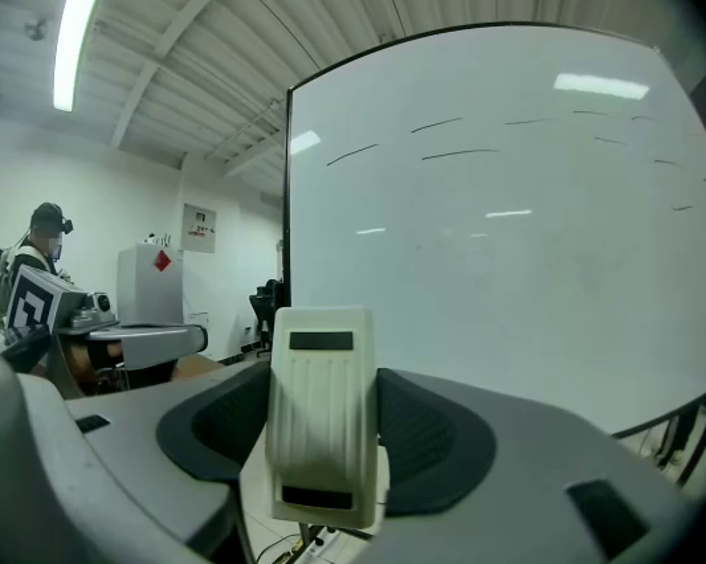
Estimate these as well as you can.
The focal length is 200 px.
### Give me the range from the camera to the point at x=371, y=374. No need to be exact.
9 centimetres.

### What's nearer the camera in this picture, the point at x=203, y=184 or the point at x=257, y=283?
The point at x=203, y=184.

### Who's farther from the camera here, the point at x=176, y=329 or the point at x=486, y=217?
The point at x=486, y=217.

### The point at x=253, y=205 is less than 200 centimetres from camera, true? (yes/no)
No.

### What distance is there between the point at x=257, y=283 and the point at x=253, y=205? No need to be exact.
121 centimetres.

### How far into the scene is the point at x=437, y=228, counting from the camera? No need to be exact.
30 centimetres.

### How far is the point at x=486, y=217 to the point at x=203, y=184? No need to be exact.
292 centimetres.

